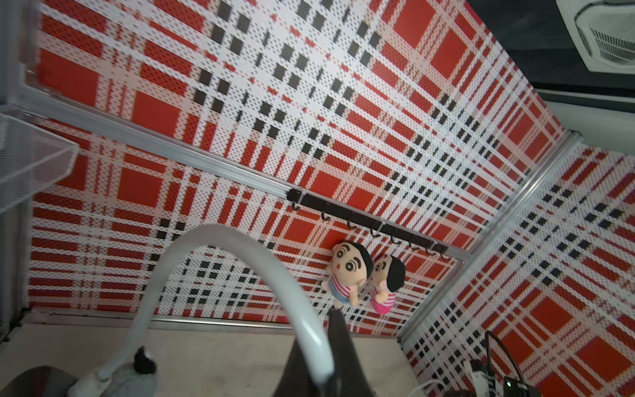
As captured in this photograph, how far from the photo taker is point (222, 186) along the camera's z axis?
1.634 ft

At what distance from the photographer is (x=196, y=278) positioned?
2.008 ft

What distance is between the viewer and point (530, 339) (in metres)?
0.673

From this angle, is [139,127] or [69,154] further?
[139,127]

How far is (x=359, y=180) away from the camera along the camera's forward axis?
23.15 inches

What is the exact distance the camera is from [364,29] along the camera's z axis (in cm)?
42.5

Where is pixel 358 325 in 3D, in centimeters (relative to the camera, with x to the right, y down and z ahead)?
(15.4, 49.7, 91.9)

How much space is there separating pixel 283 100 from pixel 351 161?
21.0 centimetres

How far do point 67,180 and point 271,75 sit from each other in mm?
419

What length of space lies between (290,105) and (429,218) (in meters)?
0.553

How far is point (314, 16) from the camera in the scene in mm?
394

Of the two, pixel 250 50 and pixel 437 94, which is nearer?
pixel 250 50

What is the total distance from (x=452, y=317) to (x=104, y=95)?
1.172 m

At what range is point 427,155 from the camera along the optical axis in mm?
611

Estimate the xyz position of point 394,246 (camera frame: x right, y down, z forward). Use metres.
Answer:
(0.250, 0.161, 0.758)

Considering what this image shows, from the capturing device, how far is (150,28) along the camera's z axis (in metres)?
0.344

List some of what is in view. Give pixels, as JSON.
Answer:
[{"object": "white cord", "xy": [223, 231]}]

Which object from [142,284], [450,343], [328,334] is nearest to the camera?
[328,334]
